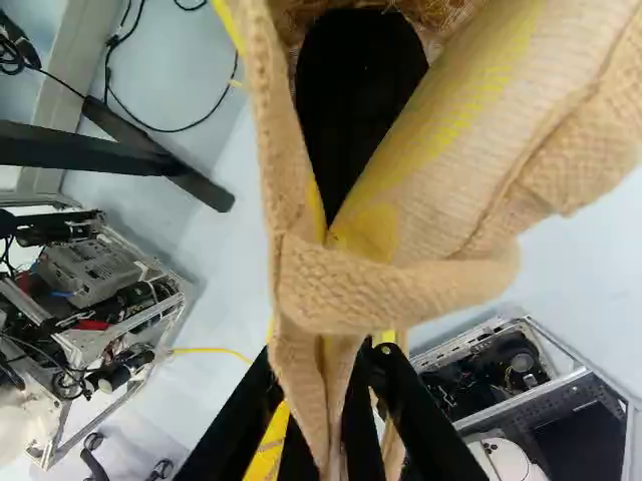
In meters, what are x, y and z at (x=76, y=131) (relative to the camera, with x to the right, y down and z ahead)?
(-0.864, -0.404, 0.799)

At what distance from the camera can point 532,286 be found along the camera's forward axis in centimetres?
70.3

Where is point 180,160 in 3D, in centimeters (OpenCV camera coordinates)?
(-45.7, -27.2, 73.4)

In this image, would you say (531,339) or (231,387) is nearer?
(531,339)

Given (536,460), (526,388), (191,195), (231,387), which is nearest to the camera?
(536,460)

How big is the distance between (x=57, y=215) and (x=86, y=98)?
39.7cm

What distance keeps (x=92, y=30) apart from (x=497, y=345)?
1.475 metres

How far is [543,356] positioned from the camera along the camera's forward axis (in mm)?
660

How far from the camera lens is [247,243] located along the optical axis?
2.600 ft

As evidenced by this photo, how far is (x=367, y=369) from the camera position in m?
0.120

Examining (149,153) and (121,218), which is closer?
(149,153)

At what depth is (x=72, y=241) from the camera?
2.223ft

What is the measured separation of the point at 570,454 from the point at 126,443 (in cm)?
166.3

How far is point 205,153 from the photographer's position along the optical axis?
0.750 meters

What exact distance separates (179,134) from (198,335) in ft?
2.288

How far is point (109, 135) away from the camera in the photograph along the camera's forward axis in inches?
30.70

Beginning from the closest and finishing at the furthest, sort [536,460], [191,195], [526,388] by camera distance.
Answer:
[536,460] → [526,388] → [191,195]

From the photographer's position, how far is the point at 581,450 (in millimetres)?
435

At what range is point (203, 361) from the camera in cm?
92.9

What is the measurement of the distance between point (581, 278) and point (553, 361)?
0.830ft

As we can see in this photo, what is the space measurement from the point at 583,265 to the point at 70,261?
140.2 cm

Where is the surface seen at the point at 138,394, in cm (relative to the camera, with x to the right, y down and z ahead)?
(-82.2, 62.2, 102.3)
